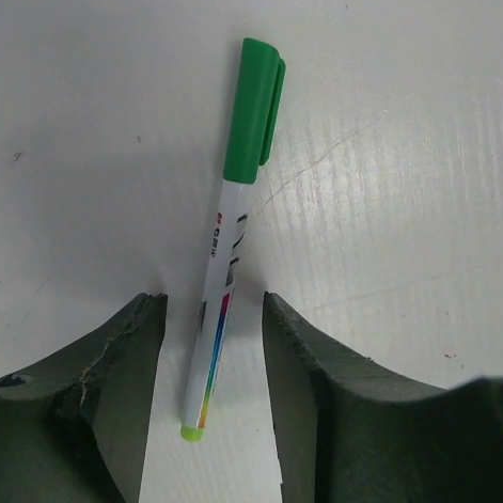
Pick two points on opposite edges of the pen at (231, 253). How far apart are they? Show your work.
Real span ≈ 13.7 cm
Endpoints: (201, 436), (266, 43)
Span in the image = √((266 − 201)² + (436 − 43)²) = 398 px
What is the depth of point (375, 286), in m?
0.153
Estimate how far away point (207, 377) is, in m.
0.153
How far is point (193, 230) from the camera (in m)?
0.145
